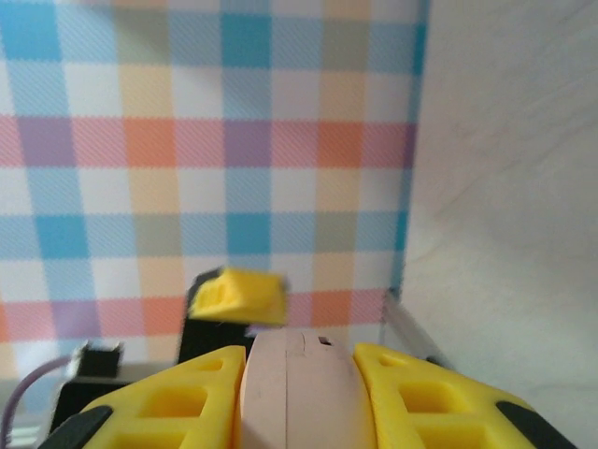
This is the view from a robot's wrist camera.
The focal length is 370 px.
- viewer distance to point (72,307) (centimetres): 72.7
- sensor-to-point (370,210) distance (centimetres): 74.5
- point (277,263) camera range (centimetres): 74.9
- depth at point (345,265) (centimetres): 77.0
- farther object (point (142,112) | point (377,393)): point (142,112)
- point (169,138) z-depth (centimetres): 66.1
